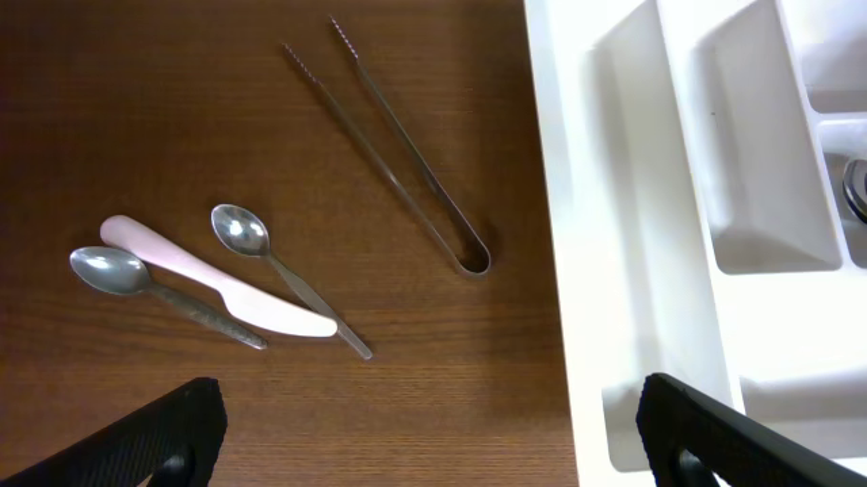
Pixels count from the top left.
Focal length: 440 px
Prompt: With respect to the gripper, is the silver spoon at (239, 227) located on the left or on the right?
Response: Left

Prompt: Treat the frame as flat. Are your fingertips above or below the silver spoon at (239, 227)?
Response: Below

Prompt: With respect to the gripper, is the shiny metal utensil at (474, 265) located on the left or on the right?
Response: Right

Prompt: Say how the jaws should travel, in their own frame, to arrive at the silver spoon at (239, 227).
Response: 12.5 centimetres to the left, 4.2 centimetres down, 18.7 centimetres forward

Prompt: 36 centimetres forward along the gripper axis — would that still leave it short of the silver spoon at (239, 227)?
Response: No

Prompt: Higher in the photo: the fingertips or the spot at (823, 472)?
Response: The fingertips

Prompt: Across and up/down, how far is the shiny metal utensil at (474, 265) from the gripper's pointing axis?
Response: 2.8 centimetres to the right, 7.2 centimetres down

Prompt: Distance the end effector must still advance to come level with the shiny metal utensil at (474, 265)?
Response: 19.2 centimetres

